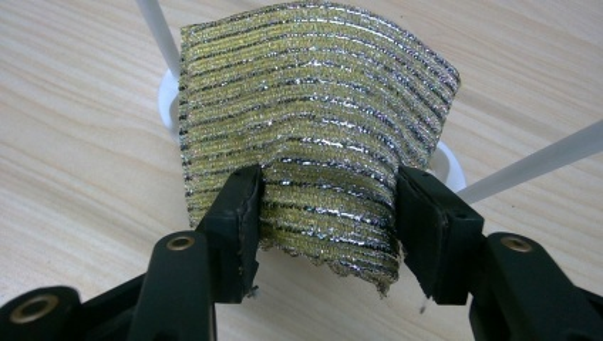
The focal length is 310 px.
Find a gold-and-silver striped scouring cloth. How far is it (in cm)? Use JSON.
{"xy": [317, 90], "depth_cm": 9.4}
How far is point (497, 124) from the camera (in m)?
0.204
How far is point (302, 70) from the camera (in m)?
0.097
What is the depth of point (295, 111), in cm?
9.4
